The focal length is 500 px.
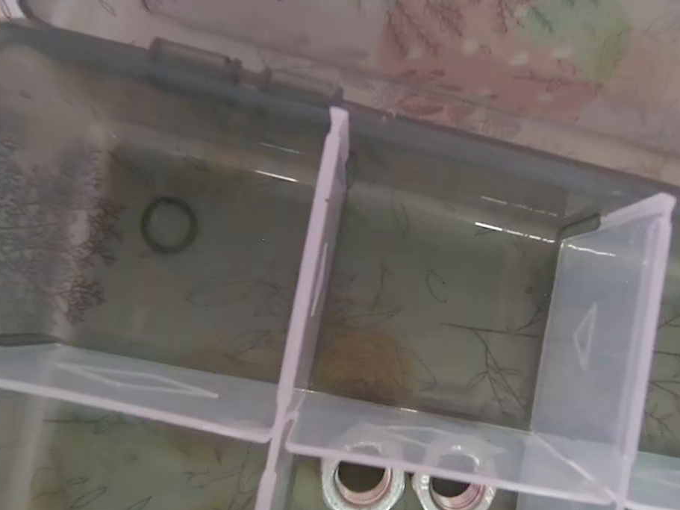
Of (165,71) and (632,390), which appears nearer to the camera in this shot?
(632,390)

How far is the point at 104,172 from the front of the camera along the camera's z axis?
0.16 m

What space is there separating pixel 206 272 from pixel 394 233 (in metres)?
0.06

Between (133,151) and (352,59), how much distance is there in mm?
71

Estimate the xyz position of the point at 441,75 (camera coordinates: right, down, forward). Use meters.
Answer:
(0.034, -0.054, 0.165)

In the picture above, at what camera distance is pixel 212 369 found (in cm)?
15.6

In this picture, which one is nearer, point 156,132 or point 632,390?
point 632,390

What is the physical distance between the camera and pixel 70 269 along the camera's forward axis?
160 millimetres

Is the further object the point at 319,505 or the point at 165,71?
the point at 319,505

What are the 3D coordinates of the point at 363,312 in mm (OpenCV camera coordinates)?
(8, 17, 155)

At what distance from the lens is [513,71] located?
0.540 ft

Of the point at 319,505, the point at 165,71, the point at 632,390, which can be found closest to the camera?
the point at 632,390

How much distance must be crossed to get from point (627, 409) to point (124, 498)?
5.49 inches

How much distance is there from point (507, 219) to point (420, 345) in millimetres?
47

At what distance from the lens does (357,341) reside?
154 millimetres

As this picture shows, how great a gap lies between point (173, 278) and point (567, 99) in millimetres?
137

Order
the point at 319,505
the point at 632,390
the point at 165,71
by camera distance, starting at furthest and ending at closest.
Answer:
the point at 319,505
the point at 165,71
the point at 632,390

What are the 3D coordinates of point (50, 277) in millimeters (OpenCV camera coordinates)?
(-77, 7, 153)

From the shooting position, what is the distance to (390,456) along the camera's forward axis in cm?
9.9

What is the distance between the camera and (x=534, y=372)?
0.15 meters

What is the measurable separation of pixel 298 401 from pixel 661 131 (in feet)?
0.49

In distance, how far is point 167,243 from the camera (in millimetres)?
160

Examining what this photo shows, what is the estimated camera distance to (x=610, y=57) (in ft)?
0.54
